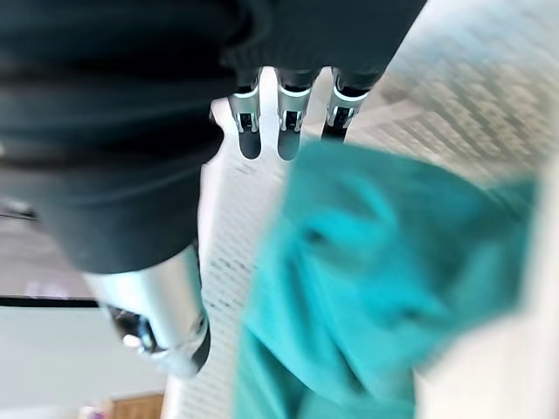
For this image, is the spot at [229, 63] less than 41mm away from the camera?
No.

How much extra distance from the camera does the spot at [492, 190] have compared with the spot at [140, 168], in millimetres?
138

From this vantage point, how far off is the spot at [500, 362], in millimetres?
182

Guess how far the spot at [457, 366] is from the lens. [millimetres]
193

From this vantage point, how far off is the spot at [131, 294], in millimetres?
82

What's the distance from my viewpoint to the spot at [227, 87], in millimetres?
62

